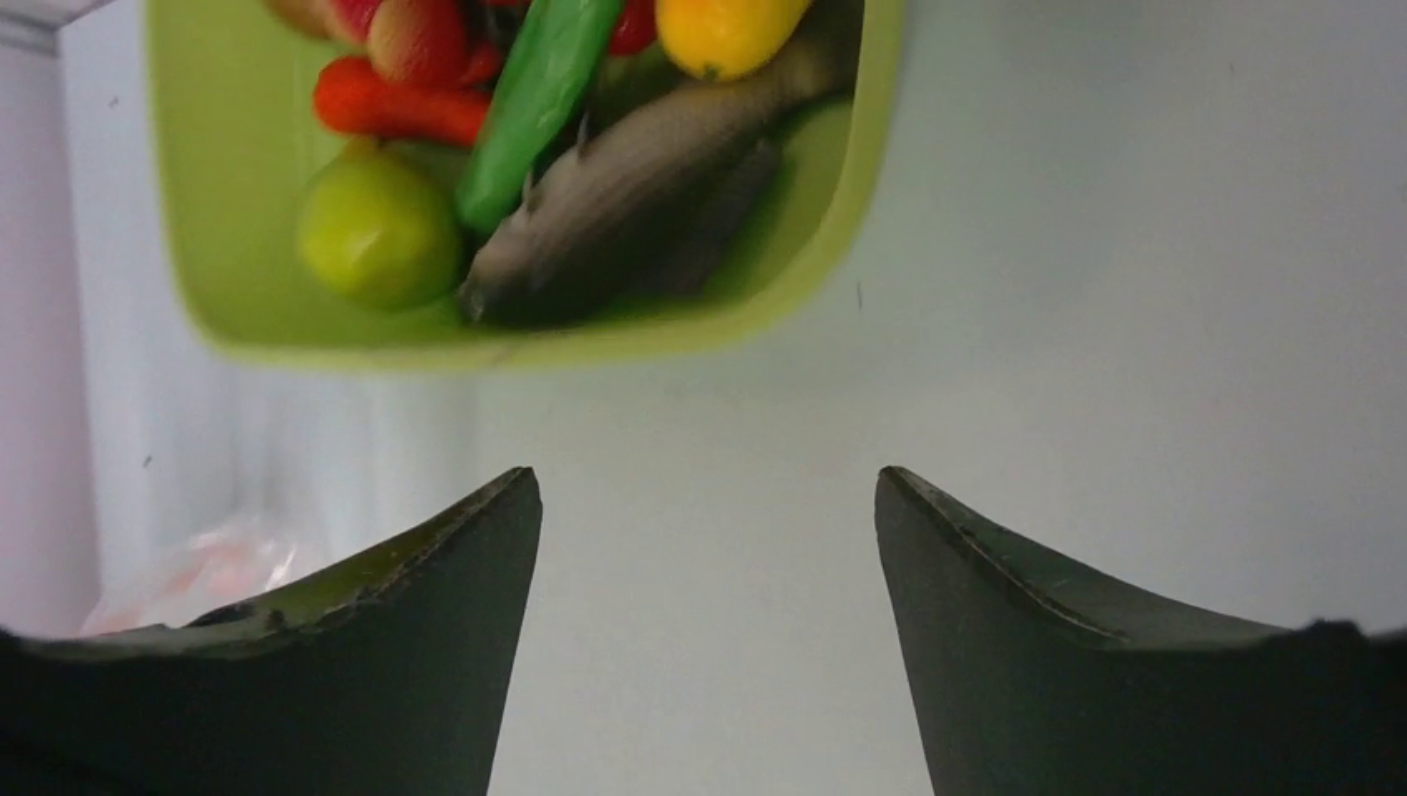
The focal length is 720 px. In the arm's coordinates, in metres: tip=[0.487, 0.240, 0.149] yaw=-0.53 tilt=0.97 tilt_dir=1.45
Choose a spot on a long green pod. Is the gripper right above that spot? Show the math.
Long green pod: pixel (564, 37)
Where the gripper would land: (884, 441)
Offset right in the picture ≈ -0.097 m
Offset up in the picture ≈ 0.145 m
Picture right, in the arm's axes = (cos(yaw), sin(yaw)) = (cos(-0.53), sin(-0.53)) = (0.863, -0.506)
Picture up, in the arm's axes = (-sin(yaw), cos(yaw)) = (0.506, 0.863)
Move = offset right · picture right + offset up · picture up = -0.097 · (0.863, -0.506) + 0.145 · (0.506, 0.863) = (-0.010, 0.174) m
New position = tip + move = (0.487, 0.240) + (-0.010, 0.174) = (0.477, 0.414) m
Distance to move = √((-0.010)² + 0.174²) = 0.174 m
Lined up (within 0.02 m)? 0.174 ≥ 0.02, so no
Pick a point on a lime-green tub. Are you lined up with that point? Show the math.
Lime-green tub: pixel (246, 145)
Where the gripper would land: (884, 441)
Offset right in the picture ≈ -0.315 m
Offset up in the picture ≈ 0.144 m
Picture right, in the arm's axes = (cos(yaw), sin(yaw)) = (cos(-0.53), sin(-0.53)) = (0.863, -0.506)
Picture up, in the arm's axes = (-sin(yaw), cos(yaw)) = (0.506, 0.863)
Move = offset right · picture right + offset up · picture up = -0.315 · (0.863, -0.506) + 0.144 · (0.506, 0.863) = (-0.199, 0.284) m
New position = tip + move = (0.487, 0.240) + (-0.199, 0.284) = (0.288, 0.524) m
Distance to move = √((-0.199)² + 0.284²) = 0.347 m
Lined up (within 0.02 m)? 0.347 ≥ 0.02, so no
